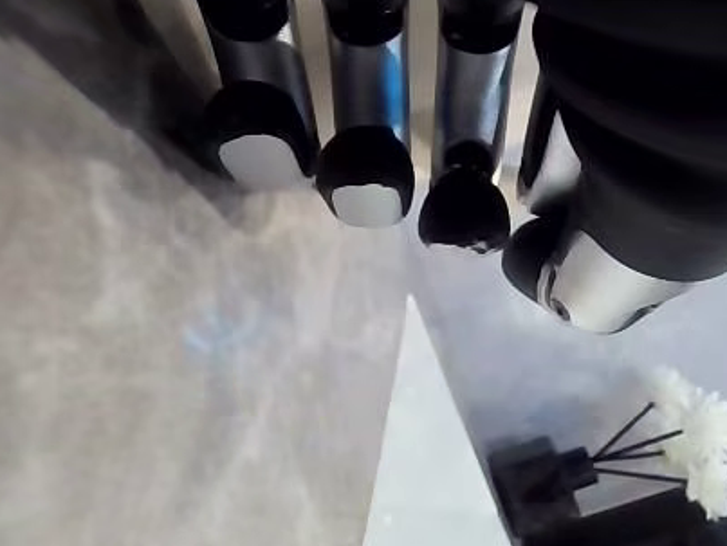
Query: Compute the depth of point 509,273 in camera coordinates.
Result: 0.107 m
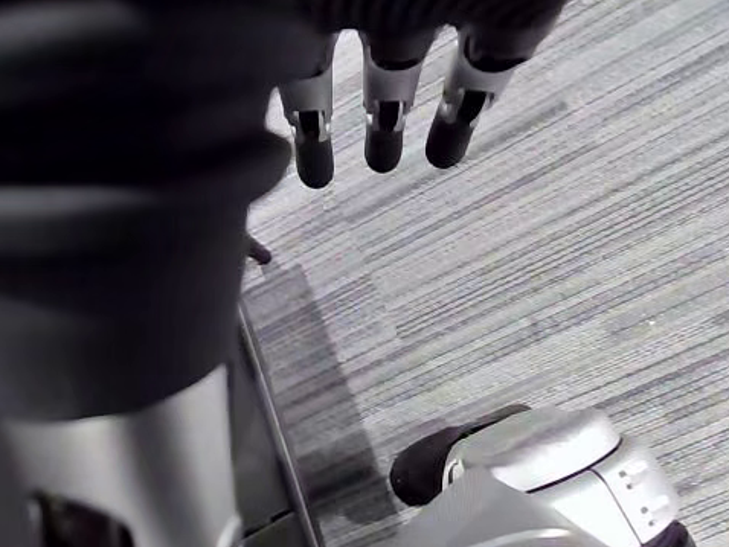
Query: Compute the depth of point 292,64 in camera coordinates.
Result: 0.063 m
